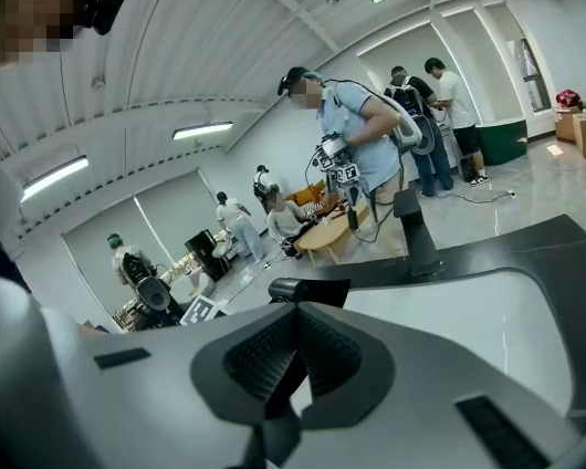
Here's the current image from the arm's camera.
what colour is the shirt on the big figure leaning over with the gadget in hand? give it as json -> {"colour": "light blue"}
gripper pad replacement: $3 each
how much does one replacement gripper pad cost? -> one replacement gripper pad costs $3.
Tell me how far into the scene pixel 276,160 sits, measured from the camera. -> The camera is 3.86 meters from pixel 276,160.
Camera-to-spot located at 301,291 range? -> Maybe 0.42 meters.
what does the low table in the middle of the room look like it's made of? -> it looks like it's made of light wood.
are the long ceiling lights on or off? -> switched on
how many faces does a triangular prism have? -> five faces
